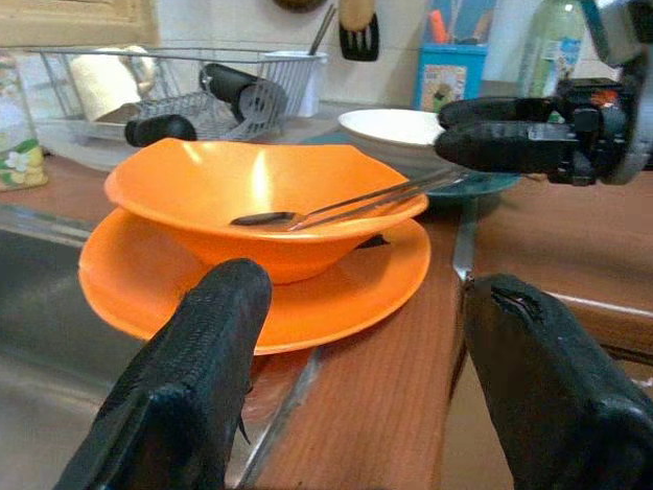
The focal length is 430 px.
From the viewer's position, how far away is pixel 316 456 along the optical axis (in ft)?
0.548

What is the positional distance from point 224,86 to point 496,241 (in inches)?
19.42

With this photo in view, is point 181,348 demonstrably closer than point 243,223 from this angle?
Yes

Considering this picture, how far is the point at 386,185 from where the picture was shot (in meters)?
0.298

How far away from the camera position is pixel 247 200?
32.6 cm

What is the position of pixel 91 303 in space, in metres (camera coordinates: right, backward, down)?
(-0.112, -0.199, 0.028)

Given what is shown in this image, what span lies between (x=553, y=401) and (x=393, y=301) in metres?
0.166

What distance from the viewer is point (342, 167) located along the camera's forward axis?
1.083 ft

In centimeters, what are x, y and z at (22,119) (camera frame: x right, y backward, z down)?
(-29.3, -40.4, -12.1)

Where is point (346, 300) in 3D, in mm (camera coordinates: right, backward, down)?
(11, -244, 32)

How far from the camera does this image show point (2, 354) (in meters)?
0.399

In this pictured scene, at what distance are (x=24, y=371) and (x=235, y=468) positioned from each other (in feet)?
1.141

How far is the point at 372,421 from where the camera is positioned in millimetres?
184

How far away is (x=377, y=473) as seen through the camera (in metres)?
0.162

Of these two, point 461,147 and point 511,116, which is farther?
point 511,116

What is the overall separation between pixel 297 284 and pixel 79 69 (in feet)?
1.419

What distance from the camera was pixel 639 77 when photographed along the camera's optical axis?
0.722ft

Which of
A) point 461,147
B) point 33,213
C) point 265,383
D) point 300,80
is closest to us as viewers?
point 265,383

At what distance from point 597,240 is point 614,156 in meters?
0.164

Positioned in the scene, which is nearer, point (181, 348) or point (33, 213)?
point (181, 348)

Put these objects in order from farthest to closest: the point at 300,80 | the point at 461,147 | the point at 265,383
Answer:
the point at 300,80 → the point at 461,147 → the point at 265,383

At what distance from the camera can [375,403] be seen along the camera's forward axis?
19.2 cm

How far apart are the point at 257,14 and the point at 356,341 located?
2.629 ft
